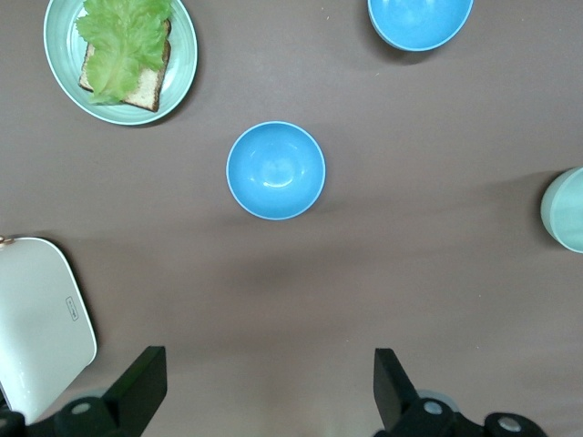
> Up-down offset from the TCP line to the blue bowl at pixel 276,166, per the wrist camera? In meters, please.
0.113 m up
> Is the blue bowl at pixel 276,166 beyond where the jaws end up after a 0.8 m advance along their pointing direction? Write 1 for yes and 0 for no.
0
